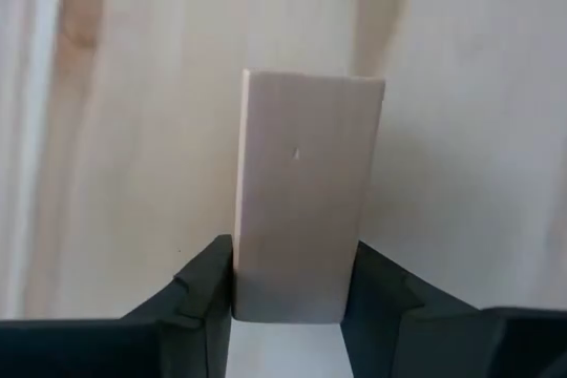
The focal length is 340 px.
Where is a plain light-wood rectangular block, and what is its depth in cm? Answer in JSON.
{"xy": [309, 114], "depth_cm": 7.2}
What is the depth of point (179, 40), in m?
0.117
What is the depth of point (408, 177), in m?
0.117
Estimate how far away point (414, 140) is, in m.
0.116
